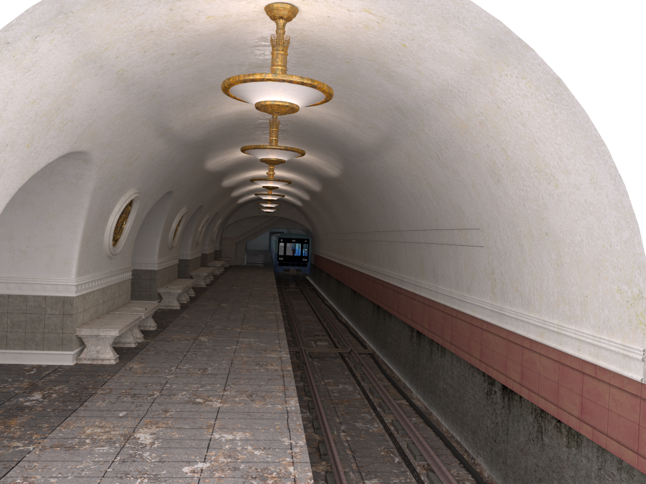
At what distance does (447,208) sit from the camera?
26.7 feet

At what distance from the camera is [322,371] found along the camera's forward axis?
1298cm

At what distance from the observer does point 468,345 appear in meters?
7.94

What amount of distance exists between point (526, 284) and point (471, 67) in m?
2.57

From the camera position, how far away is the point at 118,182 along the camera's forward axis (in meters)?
8.46

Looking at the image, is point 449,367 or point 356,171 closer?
point 449,367

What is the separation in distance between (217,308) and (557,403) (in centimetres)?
1032

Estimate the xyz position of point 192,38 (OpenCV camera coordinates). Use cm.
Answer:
(-128, -199, 545)

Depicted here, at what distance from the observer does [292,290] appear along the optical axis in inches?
1255

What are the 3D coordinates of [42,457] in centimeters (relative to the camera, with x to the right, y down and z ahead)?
(-237, 183, 473)

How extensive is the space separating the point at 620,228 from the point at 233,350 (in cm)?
660

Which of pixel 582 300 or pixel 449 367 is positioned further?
pixel 449 367

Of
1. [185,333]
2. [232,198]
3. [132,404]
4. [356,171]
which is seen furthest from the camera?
[232,198]

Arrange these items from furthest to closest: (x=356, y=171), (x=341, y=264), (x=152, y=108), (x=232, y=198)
1. (x=232, y=198)
2. (x=341, y=264)
3. (x=356, y=171)
4. (x=152, y=108)

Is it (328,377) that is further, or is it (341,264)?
(341,264)

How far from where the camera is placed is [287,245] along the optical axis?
34.0 metres

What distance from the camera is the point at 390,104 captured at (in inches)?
274

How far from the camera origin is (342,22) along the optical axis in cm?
516

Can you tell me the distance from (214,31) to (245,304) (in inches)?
433

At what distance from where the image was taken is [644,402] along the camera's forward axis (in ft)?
14.0

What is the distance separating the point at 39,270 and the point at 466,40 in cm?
648

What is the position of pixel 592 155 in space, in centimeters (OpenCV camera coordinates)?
(208, -67, 433)

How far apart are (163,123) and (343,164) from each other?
5.09m
